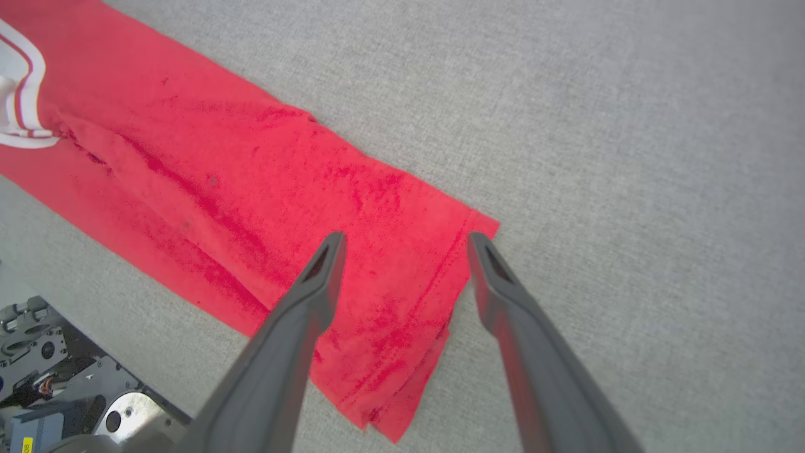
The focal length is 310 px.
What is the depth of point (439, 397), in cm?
16.6
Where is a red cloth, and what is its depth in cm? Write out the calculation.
Position in the image: (194, 172)
Edges: (164, 284), (272, 97)
Size in pixels = sqrt((272 - 164)**2 + (284 - 97)**2) = 216 px
True size ~ 14.2 cm
Depth = focal length * true size / size in pixels = 310 * 14.2 / 216 = 20.4 cm
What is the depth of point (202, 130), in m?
0.207
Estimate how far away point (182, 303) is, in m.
0.196
